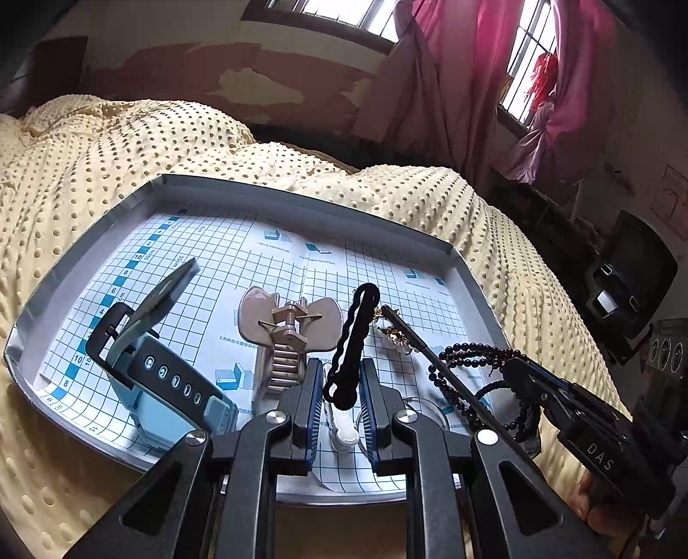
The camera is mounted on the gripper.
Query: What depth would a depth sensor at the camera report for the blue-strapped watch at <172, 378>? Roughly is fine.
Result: 3 in
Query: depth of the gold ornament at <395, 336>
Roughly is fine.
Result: 7 in
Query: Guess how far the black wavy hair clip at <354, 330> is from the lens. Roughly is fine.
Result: 4 in
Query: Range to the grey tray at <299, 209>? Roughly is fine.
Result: 10 in
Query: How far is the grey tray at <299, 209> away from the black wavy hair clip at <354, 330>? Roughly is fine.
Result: 7 in
